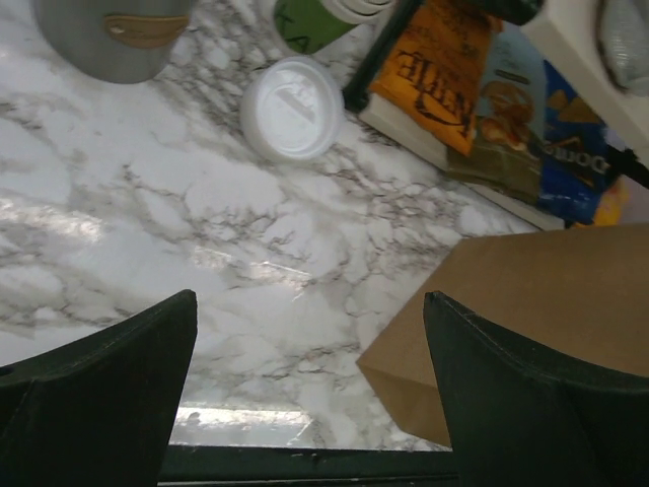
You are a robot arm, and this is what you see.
Is the strip of image to the left of the paper bag at pixel column 569, row 289 wider than the strip to its right?
A. no
B. yes
-> B
To turn away from the paper bag at pixel column 569, row 289, should the wrist camera pan left or right?
A. left
B. right
-> A
